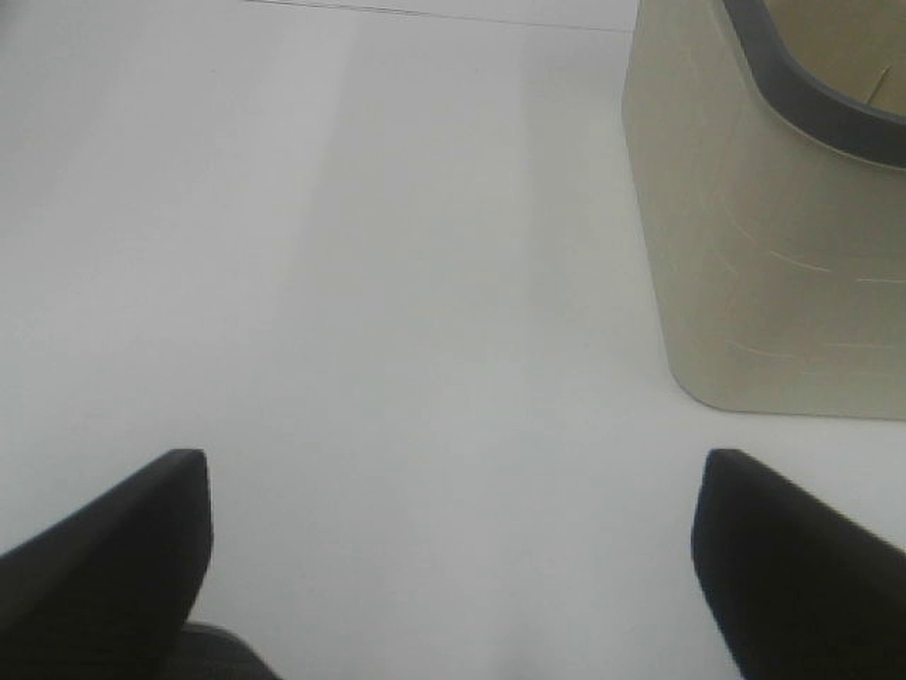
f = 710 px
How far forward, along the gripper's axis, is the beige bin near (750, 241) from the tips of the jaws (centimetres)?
Estimated 19.7 centimetres.
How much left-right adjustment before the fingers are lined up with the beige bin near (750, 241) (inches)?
Around 5.3 inches to the right.
